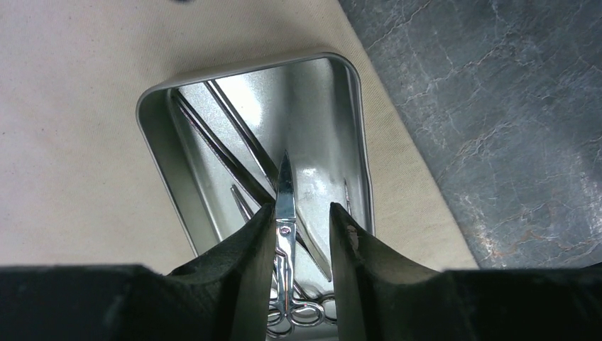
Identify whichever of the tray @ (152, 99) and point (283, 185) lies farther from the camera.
point (283, 185)
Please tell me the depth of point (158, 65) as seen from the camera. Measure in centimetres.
13.5 cm
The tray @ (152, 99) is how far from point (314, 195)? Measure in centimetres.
9.1 cm
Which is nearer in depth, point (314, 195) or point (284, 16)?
point (284, 16)
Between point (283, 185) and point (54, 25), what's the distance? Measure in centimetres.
12.1 cm
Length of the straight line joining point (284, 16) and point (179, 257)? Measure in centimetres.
14.9 cm
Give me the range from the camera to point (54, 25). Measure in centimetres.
12.9 cm
